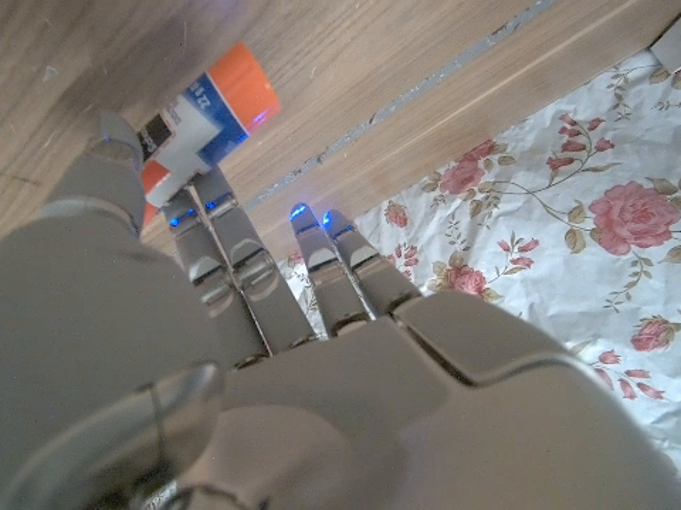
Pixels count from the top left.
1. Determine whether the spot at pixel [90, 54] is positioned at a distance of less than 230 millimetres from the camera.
Yes.
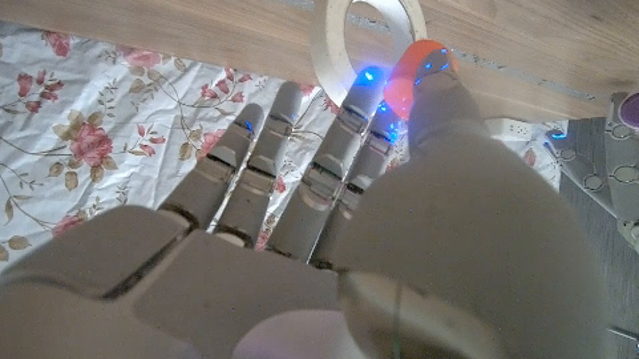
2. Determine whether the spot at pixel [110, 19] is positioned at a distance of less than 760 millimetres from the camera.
Yes.
